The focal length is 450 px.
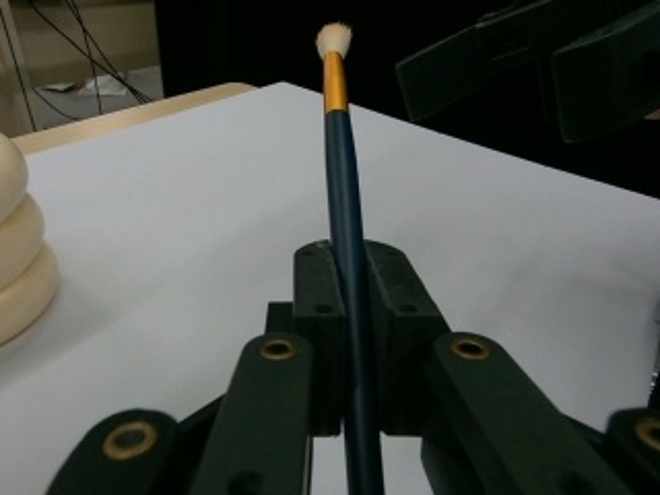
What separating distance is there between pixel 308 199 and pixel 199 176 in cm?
10.4

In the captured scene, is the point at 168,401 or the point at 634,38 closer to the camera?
the point at 634,38

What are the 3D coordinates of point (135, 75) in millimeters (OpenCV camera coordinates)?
(-737, -651, 1650)

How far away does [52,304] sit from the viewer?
260 millimetres

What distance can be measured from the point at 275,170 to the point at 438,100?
0.869 ft

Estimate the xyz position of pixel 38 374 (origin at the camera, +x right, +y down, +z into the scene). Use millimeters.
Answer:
(-149, 65, 221)

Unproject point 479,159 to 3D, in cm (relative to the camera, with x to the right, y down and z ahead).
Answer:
(16.3, -9.6, 49.8)

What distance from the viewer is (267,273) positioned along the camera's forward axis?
308mm

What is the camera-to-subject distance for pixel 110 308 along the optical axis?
264mm

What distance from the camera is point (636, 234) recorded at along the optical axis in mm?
401

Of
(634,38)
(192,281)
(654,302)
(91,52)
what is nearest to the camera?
(634,38)

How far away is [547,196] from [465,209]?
96mm

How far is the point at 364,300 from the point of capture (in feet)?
0.270

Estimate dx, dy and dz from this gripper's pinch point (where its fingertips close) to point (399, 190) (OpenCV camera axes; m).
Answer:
(0.060, -0.061, 0.311)

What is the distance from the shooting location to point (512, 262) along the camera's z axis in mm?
351

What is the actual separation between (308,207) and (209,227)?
0.087 metres

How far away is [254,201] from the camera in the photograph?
0.382 m

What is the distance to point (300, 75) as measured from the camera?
1250 mm

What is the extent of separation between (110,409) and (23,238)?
0.098m

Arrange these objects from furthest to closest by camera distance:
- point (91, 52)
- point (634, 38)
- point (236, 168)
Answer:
point (91, 52) > point (236, 168) > point (634, 38)

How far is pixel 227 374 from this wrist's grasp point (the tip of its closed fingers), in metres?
0.149

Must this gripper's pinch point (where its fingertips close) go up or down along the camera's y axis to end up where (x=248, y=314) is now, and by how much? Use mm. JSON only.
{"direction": "down", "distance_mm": 34}

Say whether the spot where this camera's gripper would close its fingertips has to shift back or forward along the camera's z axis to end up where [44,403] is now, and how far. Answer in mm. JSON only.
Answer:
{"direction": "forward", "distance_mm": 95}

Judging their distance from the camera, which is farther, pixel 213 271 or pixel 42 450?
pixel 213 271

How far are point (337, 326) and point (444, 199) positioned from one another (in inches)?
14.59

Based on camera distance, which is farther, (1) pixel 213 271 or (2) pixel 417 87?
(1) pixel 213 271

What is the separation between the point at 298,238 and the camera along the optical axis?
347 millimetres
